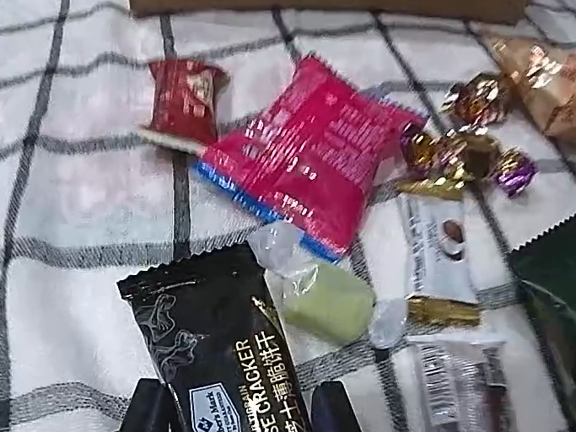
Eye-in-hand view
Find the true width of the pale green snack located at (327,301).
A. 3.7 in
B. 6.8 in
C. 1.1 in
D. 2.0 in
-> C
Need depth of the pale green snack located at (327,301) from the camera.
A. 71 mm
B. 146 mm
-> B
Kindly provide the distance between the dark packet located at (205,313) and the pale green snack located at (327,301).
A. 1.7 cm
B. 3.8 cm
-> B
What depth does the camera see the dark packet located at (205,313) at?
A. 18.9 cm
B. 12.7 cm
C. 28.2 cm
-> B
